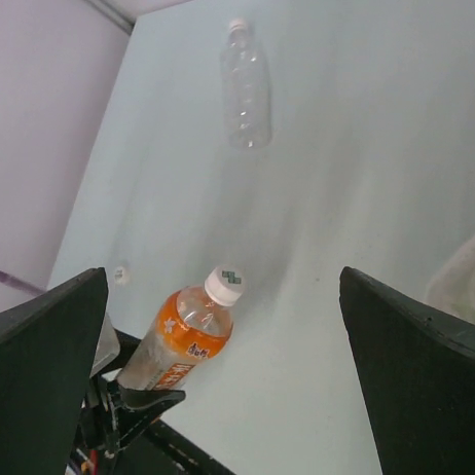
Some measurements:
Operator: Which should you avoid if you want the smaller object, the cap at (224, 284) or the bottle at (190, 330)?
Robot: the bottle
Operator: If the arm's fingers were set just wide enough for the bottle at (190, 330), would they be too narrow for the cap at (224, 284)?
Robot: no
